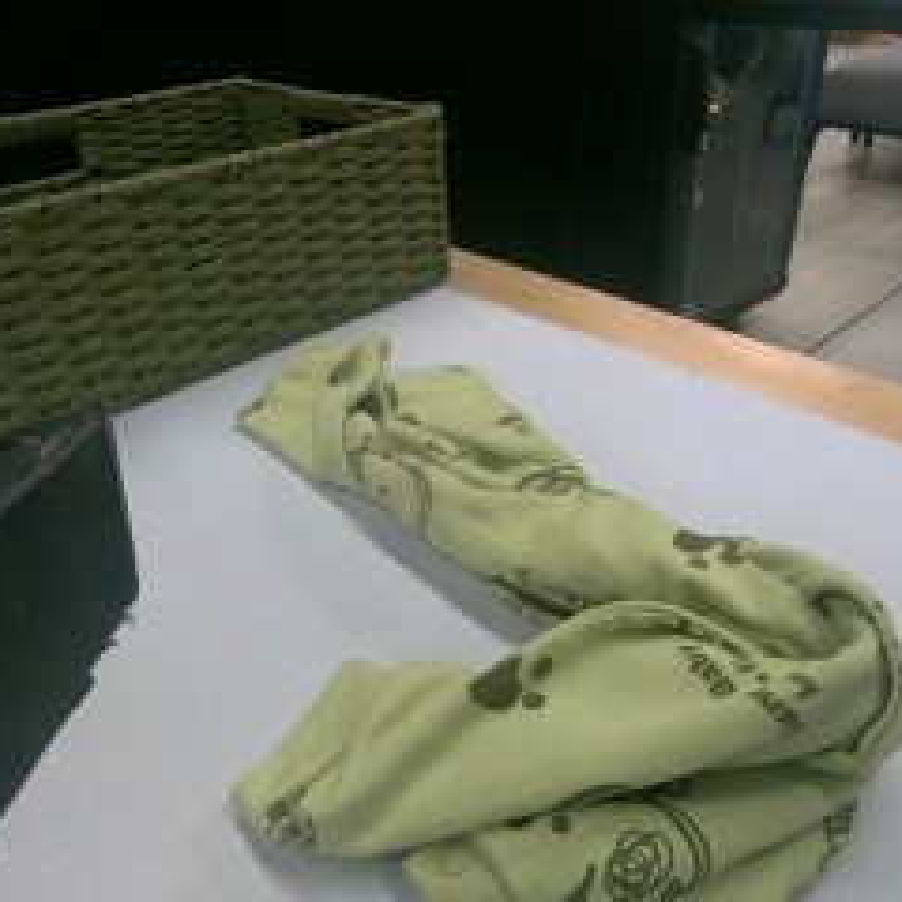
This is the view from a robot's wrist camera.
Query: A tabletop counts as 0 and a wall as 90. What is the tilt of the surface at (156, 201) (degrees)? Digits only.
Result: 89
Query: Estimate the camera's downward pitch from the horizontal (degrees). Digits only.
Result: 33
